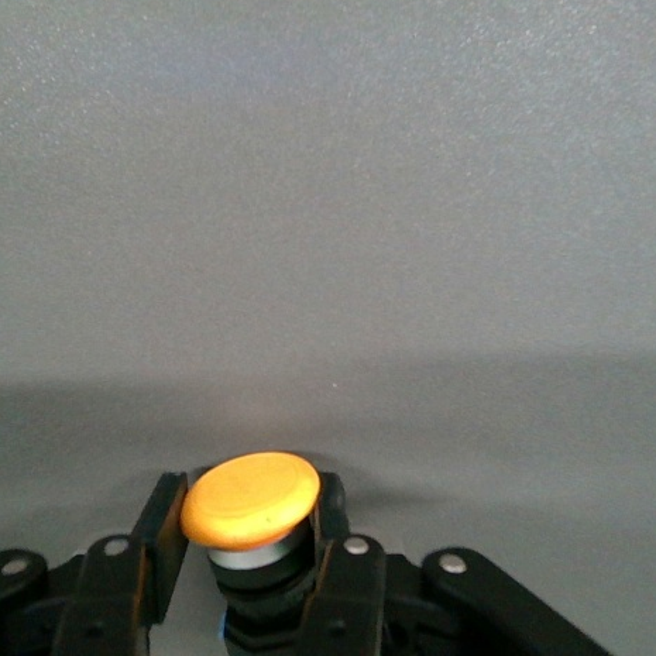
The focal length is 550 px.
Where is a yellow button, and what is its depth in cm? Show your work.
Pixel: (251, 500)
Edge pixels: (182, 524), (319, 478)
Span in pixels = sqrt((319 - 182)**2 + (524 - 478)**2) = 145 px
Physical span ~ 3.9 cm
Depth = focal length * physical span / span in pixels = 550 * 3.9 / 145 = 14.8 cm
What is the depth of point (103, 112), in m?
0.15
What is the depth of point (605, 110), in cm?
15.1
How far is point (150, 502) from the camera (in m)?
0.14
